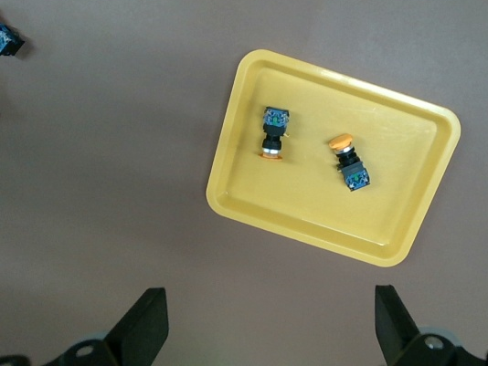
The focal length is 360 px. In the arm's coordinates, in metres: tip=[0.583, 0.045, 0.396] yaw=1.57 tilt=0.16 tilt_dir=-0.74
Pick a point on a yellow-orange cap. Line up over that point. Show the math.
Yellow-orange cap: at (340, 142)
Going straight down, the gripper lands at: (313, 141)
Gap right in the image ≈ 0.041 m
Gap up in the image ≈ 0.005 m
Image right, in the arm's axes = (cos(yaw), sin(yaw)) = (cos(1.57), sin(1.57)) = (0.001, 1.000)
Image up, in the arm's axes = (-sin(yaw), cos(yaw)) = (-1.000, 0.001)
Move = gap right × image right + gap up × image up = 0.041 × (0.001, 1.000) + 0.005 × (-1.000, 0.001) = (-0.005, 0.041) m
Target = tip + move = (0.583, 0.045) + (-0.005, 0.041) = (0.578, 0.086) m
Length of the move = √((-0.005)² + 0.041²) = 0.041 m
Already lined up (within 0.02 m)? 0.041 ≥ 0.02, so no
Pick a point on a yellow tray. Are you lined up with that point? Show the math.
Yellow tray: at (297, 197)
Going straight down, the gripper lands at: (313, 141)
Gap right in the image ≈ -0.025 m
Gap up in the image ≈ -0.092 m
Image right, in the arm's axes = (cos(yaw), sin(yaw)) = (cos(1.57), sin(1.57)) = (0.001, 1.000)
Image up, in the arm's axes = (-sin(yaw), cos(yaw)) = (-1.000, 0.001)
Move = gap right × image right + gap up × image up = -0.025 × (0.001, 1.000) + (-0.092) × (-1.000, 0.001) = (0.092, -0.025) m
Target = tip + move = (0.583, 0.045) + (0.092, -0.025) = (0.675, 0.020) m
Length of the move = √(0.092² + (-0.025)²) = 0.095 m
Lined up (within 0.02 m)? 0.095 ≥ 0.02, so no
